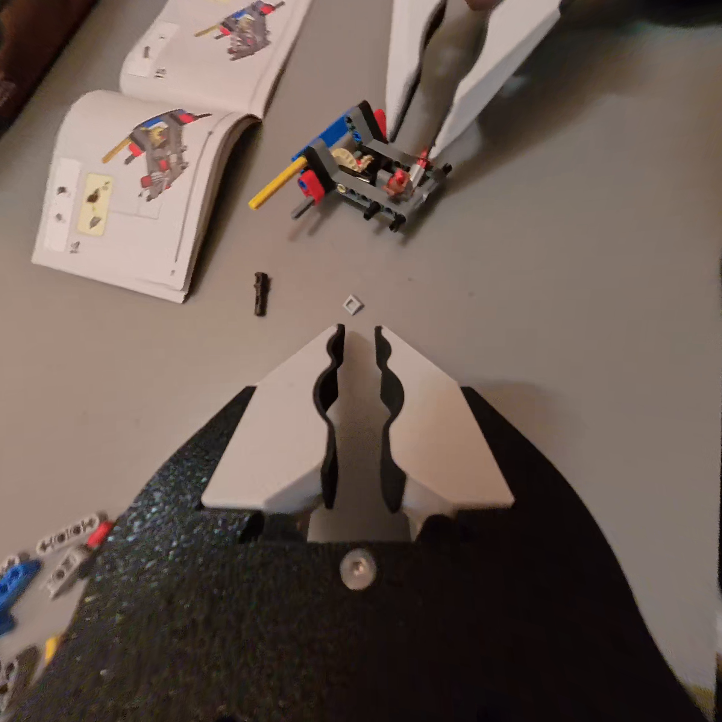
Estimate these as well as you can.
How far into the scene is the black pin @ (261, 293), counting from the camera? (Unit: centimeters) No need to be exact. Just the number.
17
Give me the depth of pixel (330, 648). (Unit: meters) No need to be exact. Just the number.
0.04
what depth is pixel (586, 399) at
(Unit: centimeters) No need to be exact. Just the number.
15
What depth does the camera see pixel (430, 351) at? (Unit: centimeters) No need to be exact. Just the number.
16
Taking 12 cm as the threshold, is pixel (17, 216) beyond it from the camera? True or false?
true
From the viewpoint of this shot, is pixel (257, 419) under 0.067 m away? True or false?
false
